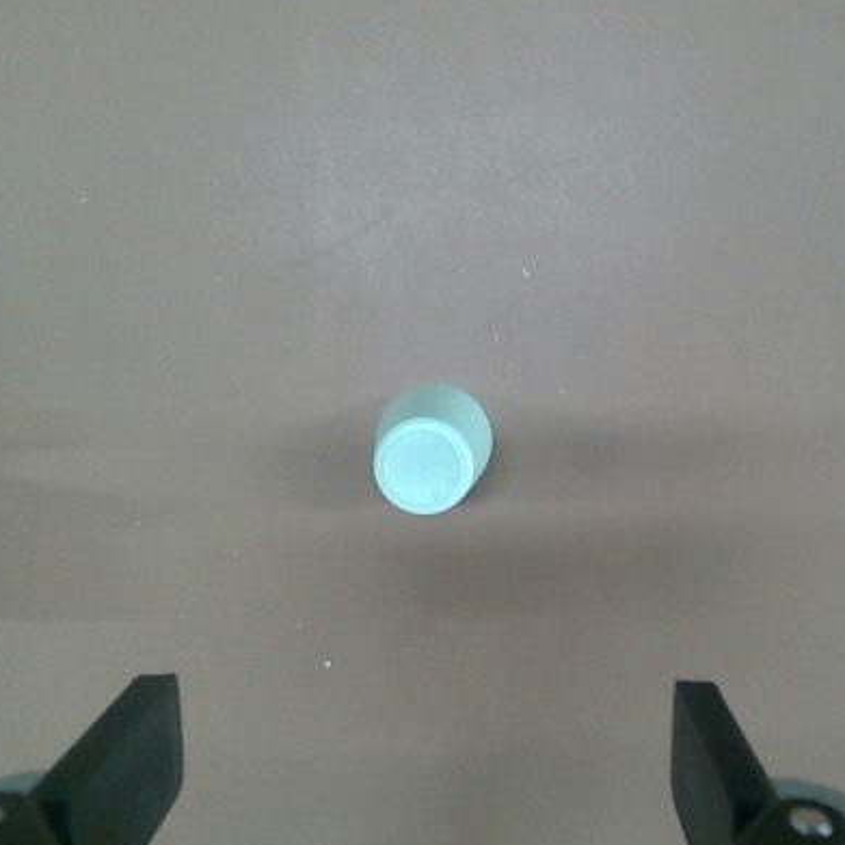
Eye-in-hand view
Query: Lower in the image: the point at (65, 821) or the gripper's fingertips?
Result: The point at (65, 821)
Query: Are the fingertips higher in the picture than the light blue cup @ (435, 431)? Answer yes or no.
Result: No
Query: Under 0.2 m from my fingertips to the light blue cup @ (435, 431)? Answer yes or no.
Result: No
